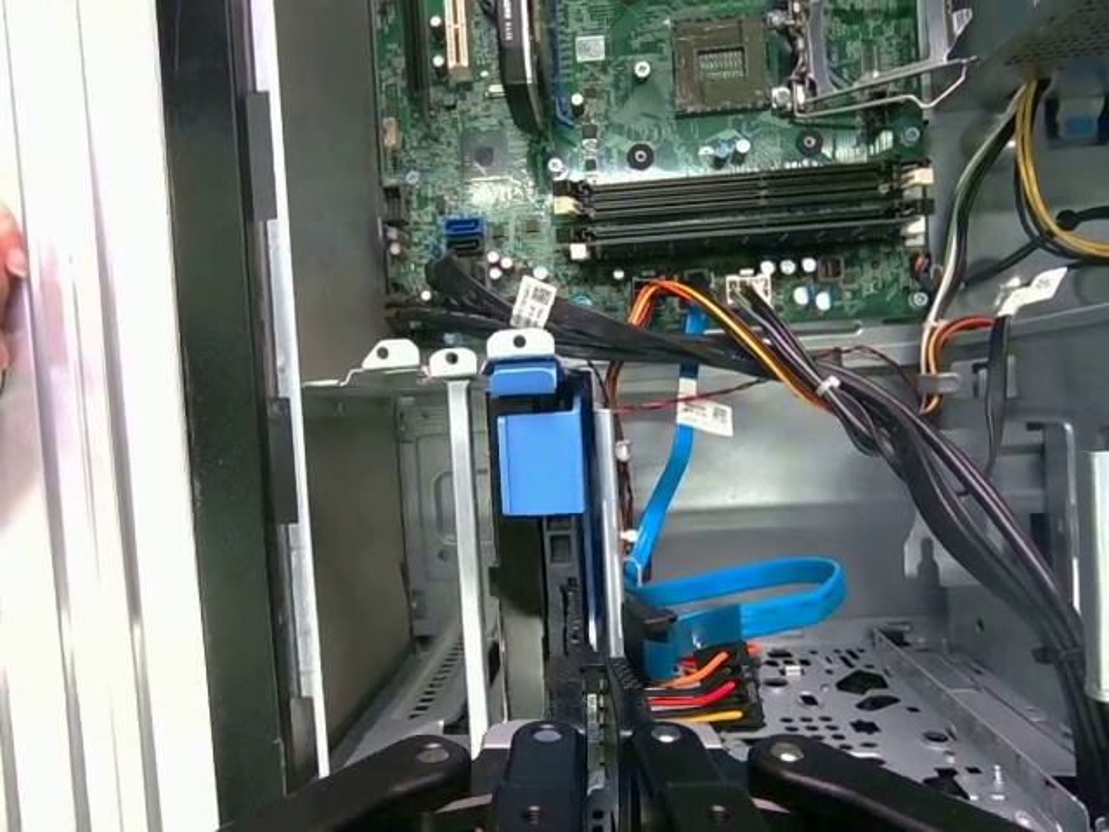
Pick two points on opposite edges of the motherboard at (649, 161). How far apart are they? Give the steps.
True size ≈ 24.5 cm
Edges: (382, 161), (924, 161)
Apparent size = 924 − 382 = 542 px
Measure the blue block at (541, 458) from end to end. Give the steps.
True size ≈ 2.7 cm
Edges: (539, 413), (545, 515)
Apparent size = √((545 − 539)² + (515 − 413)²) = 102 px
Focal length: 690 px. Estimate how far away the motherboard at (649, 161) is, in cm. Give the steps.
Distance = focal length × true size ÷ apparent size = 690 × 24.5 ÷ 542 = 31.2 cm
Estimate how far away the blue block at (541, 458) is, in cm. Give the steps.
Distance = focal length × true size ÷ apparent size = 690 × 2.7 ÷ 102 = 18.3 cm
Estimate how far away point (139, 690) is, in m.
0.362
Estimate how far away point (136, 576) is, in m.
0.359
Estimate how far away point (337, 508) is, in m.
0.249
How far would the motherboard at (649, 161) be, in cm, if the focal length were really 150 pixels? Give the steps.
Distance = focal length × true size ÷ apparent size = 150 × 24.5 ÷ 542 = 6.8 cm
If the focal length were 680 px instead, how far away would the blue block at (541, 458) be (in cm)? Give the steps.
Distance = focal length × true size ÷ apparent size = 680 × 2.7 ÷ 102 = 18.0 cm
